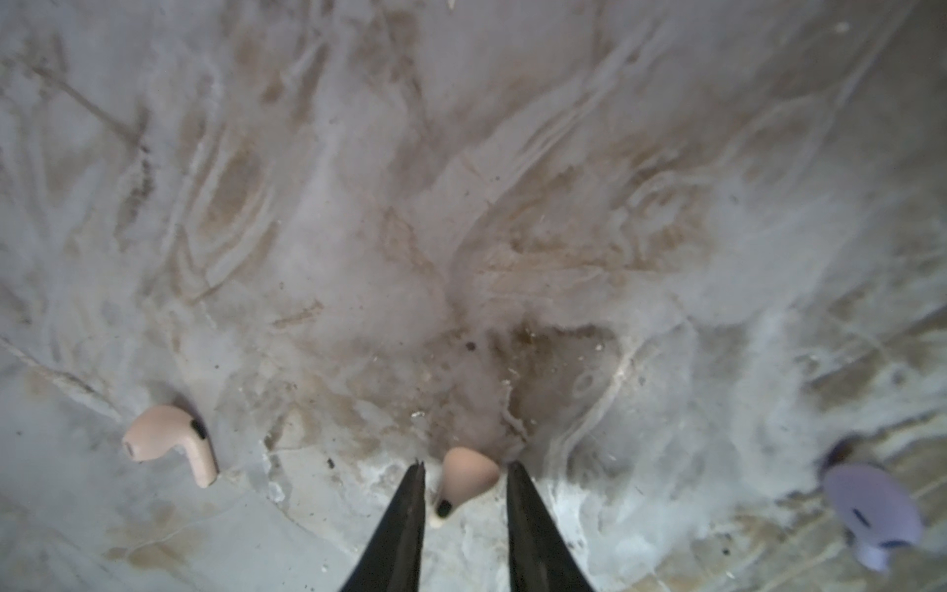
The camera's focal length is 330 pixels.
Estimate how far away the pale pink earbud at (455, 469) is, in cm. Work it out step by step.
Real span: about 1.5 cm
Opposite edges: (446, 454), (473, 497)
Span in the image = sqrt((473 - 446)^2 + (497 - 454)^2) = 51 px
Distance from the camera = focal length * real span / span in the image = 330 * 1.5 / 51 = 9.7 cm
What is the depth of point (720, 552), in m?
0.10
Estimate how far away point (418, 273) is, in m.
0.09
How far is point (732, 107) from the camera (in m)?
0.07
